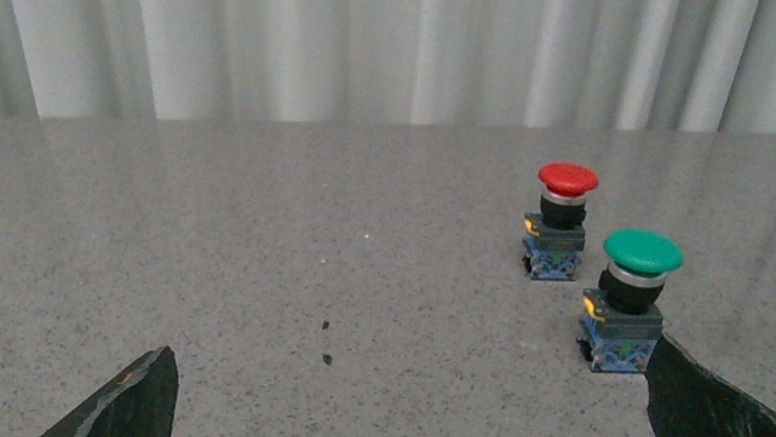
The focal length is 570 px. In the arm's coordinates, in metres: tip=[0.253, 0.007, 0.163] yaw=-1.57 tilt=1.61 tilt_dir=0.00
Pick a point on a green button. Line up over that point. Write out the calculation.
Green button: pixel (644, 253)
Where the gripper would land: below the image
Offset right in the image: about 0.144 m
Offset up in the image: about 0.174 m
Image right, in the arm's axes = (cos(yaw), sin(yaw)) = (cos(-1.57), sin(-1.57)) = (0.001, -1.000)
Image up, in the arm's axes = (-sin(yaw), cos(yaw)) = (1.000, 0.001)
Move = offset right * image right + offset up * image up = 0.144 * (0.001, -1.000) + 0.174 * (1.000, 0.001) = (0.174, -0.144) m
New position = tip + move = (0.253, 0.007) + (0.174, -0.144) = (0.427, -0.137) m
Length of the move = sqrt(0.174^2 + (-0.144)^2) = 0.226 m
Lined up before the move (within 0.02 m)? 0.226 >= 0.02, so no
